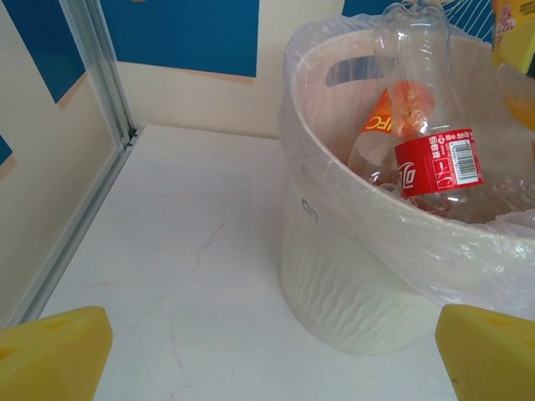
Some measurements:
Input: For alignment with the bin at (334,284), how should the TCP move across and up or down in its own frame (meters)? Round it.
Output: 0.06 right and 0.12 down
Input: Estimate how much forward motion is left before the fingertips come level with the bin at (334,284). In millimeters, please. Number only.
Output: 163
